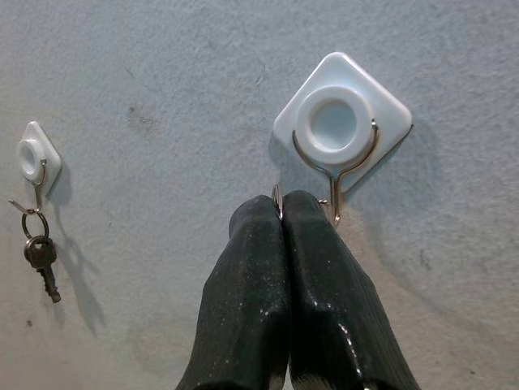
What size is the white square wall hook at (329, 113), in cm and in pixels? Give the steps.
Actual size ≈ 4.1 cm
Opposite edges: (300, 88), (381, 158)
Size in the image = √((381 − 300)² + (158 − 88)²) = 107 px
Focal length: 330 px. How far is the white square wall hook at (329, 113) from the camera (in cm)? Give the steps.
Depth = focal length × actual size ÷ size in the image = 330 × 4.1 ÷ 107 = 12.6 cm
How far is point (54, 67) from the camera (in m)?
0.210
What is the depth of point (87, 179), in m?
0.217
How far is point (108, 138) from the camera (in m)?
0.198
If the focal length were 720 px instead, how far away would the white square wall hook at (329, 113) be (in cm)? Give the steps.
Depth = focal length × actual size ÷ size in the image = 720 × 4.1 ÷ 107 = 27.6 cm
